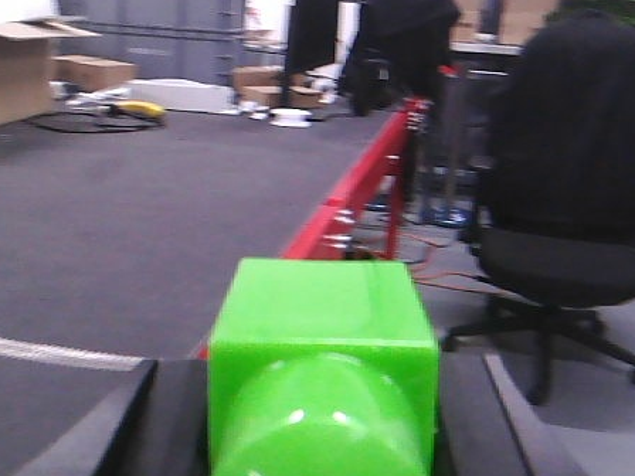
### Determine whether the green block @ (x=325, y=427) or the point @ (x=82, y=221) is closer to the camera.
green block

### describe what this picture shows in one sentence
A wrist or gripper camera view of bright green objects up close between dark gripper fingers, with a dark surface edged by a red rail, a black office chair and cluttered boxes behind.

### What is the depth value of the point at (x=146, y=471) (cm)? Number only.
9.3

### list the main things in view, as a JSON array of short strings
["bright green objects", "gripper fingers", "dark grey flat surface", "red rail", "black office chair", "cardboard boxes", "cables", "yellow object", "dark hanging fabric", "grey floor"]

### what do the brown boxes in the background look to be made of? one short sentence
They look like cardboard.

